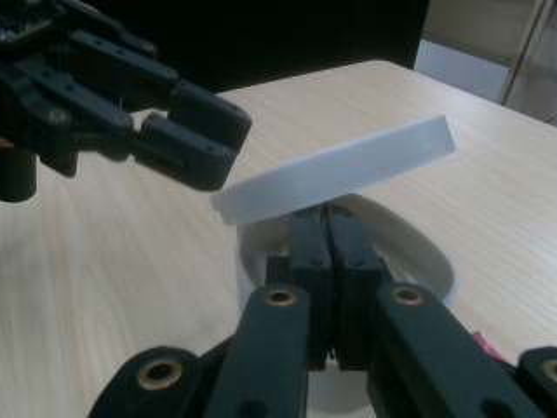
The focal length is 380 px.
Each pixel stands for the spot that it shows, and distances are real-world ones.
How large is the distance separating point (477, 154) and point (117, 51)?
0.36 meters

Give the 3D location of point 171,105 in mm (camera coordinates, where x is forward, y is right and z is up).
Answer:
(187, -53, 51)

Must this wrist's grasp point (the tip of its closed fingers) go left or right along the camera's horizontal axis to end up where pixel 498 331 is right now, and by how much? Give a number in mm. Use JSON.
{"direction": "right", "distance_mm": 127}

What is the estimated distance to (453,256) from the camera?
282mm

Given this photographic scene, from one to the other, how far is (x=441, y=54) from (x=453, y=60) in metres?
0.09

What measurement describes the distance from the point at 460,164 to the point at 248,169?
0.21 meters

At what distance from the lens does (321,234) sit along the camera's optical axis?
3.66 inches

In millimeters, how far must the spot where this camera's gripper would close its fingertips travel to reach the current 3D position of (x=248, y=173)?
262

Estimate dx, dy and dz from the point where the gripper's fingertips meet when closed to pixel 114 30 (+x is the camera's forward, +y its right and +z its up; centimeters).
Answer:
(7.8, -9.3, 9.6)

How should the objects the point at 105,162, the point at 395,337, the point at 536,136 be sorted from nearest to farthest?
the point at 395,337 → the point at 105,162 → the point at 536,136

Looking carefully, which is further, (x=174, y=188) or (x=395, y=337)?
(x=174, y=188)

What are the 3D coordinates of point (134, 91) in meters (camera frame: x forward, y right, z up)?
(0.191, -0.072, 0.059)

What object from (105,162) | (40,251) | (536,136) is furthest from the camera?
(536,136)

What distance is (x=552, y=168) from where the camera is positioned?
1.228ft

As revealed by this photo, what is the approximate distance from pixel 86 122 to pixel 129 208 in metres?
0.19

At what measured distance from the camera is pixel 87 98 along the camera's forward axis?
0.495 ft

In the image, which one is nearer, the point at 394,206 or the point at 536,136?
the point at 394,206

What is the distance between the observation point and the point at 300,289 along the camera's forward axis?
7.2 cm

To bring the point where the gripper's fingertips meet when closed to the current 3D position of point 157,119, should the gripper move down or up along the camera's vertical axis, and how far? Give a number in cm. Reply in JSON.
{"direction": "up", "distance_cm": 4.4}

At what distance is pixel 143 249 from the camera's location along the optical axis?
0.29 meters

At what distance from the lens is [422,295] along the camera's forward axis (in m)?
0.07

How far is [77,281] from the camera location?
0.870ft

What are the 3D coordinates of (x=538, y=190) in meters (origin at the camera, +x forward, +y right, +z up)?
(0.346, 0.242, 0.017)

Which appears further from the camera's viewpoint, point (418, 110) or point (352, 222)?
point (418, 110)

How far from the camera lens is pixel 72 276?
269 mm

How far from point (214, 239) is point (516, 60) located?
1.61 meters

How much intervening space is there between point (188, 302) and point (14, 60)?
0.16 meters
